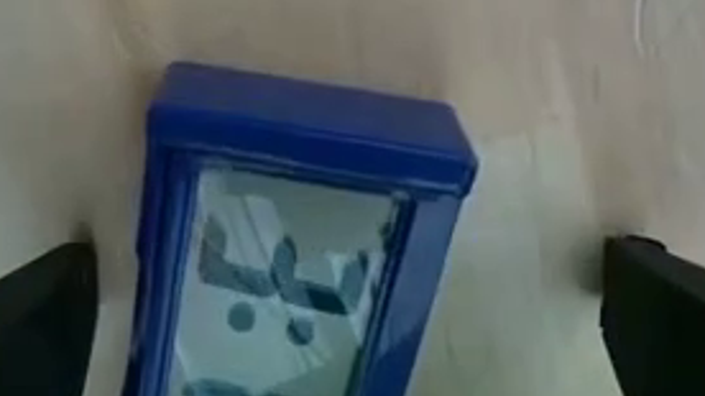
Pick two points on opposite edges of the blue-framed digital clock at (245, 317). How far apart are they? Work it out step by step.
True size ≈ 3.5 cm
Edge pixels: (138, 301), (418, 343)
Apparent size = √((418 - 138)² + (343 - 301)²) = 283 px
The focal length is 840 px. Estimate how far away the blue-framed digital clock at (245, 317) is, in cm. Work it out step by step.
Depth = focal length × true size / apparent size = 840 × 3.5 / 283 = 10.4 cm
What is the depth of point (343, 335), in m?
0.103
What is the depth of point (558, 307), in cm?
11.6
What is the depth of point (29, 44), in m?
0.101
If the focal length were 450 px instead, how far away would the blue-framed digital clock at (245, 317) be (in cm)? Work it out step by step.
Depth = focal length × true size / apparent size = 450 × 3.5 / 283 = 5.6 cm
